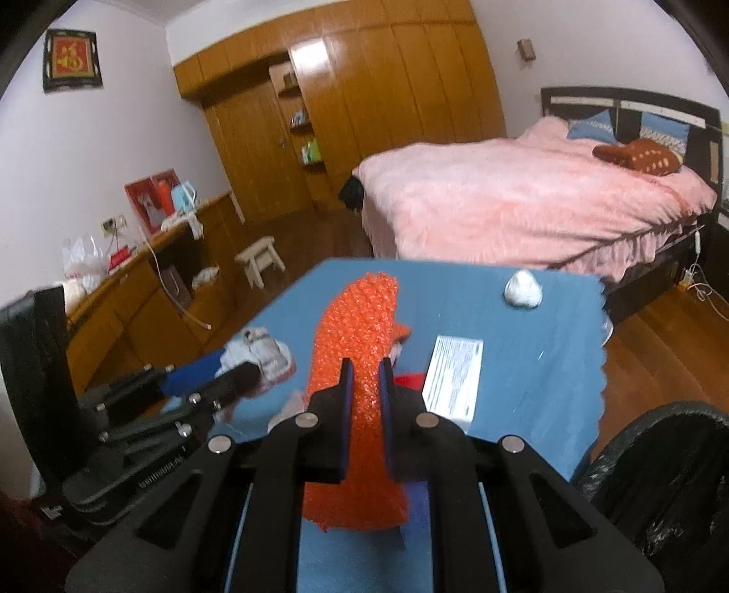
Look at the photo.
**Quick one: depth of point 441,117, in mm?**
It's 2619 mm away.

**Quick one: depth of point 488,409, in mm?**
It's 257 mm away.

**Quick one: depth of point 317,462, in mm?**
It's 63 mm away.

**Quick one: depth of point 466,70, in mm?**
It's 2282 mm away.

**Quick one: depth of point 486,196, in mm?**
It's 665 mm away.

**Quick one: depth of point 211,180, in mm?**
It's 2818 mm away.

